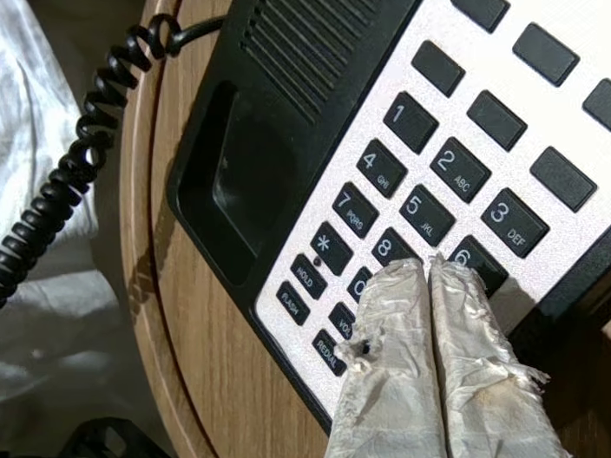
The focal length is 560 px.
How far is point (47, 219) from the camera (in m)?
0.271
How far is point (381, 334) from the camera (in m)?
0.098
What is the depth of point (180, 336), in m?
0.283
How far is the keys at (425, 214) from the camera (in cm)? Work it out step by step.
True span ≈ 1.4 cm
Edge pixels: (408, 197), (445, 234)
Span in pixels = sqrt((445 - 408)^2 + (234 - 197)^2) = 52 px
Depth = focal length * true span / span in pixels = 560 * 1.4 / 52 = 15.1 cm
